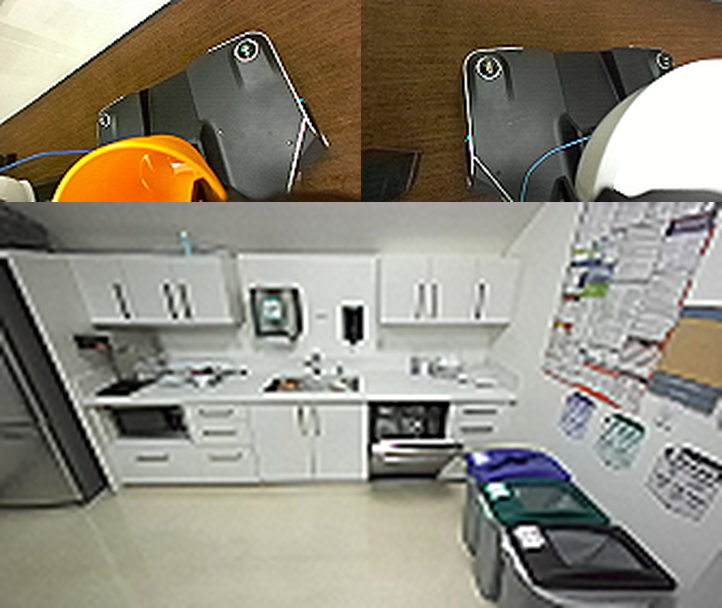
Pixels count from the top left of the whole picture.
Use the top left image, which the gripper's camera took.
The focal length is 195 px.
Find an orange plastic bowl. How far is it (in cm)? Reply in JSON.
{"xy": [142, 172], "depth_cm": 15.5}
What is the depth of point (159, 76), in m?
0.792
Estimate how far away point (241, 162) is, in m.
0.428
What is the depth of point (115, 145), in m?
0.122
